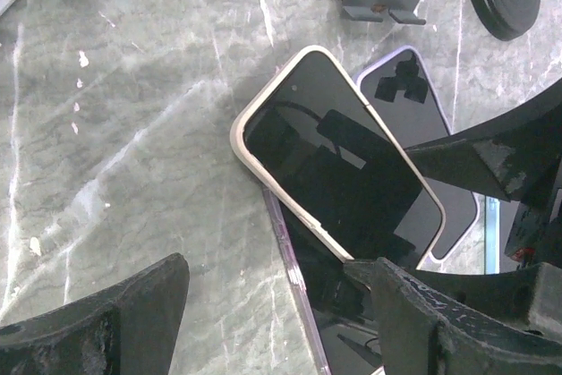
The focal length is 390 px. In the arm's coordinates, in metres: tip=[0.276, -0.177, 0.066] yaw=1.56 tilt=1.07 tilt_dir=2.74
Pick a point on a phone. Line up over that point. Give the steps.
Phone: pixel (314, 142)
Going straight down, the gripper lands at: (213, 256)
Gap right in the picture ~ 0.045 m
Gap up in the picture ~ 0.061 m
Picture right, in the arm's axes = (cos(yaw), sin(yaw)) = (cos(1.56), sin(1.56)) = (0.011, 1.000)
Picture up, in the arm's axes = (-sin(yaw), cos(yaw)) = (-1.000, 0.011)
Move = gap right * picture right + gap up * picture up = 0.045 * (0.011, 1.000) + 0.061 * (-1.000, 0.011) = (-0.061, 0.046) m
Goal = tip + move = (0.276, -0.177) + (-0.061, 0.046) = (0.215, -0.131) m
Length of the move = sqrt((-0.061)**2 + 0.046**2) = 0.076 m
Lined up before moving (within 0.02 m)? 0.076 >= 0.02, so no
